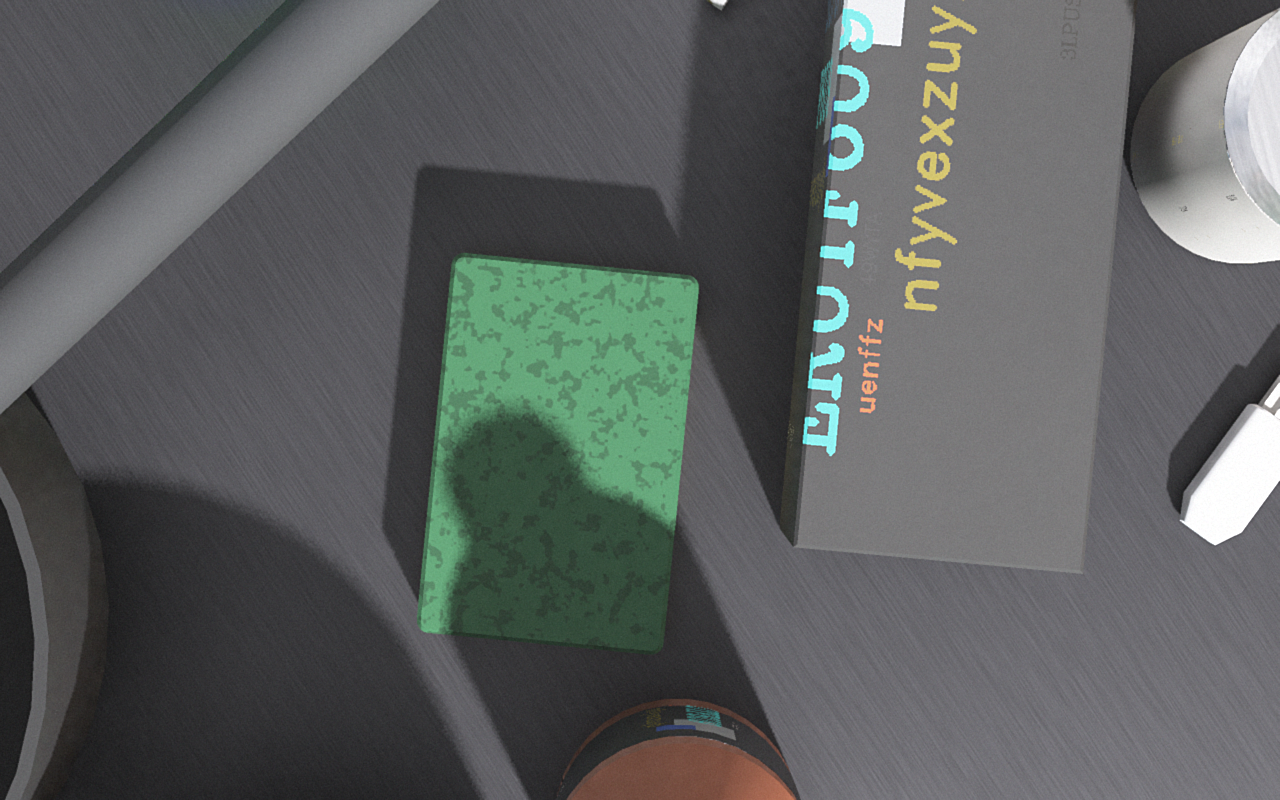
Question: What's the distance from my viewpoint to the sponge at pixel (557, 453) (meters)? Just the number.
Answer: 0.766

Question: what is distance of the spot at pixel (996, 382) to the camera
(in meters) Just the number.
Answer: 0.719

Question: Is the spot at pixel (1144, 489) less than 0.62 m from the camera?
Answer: No

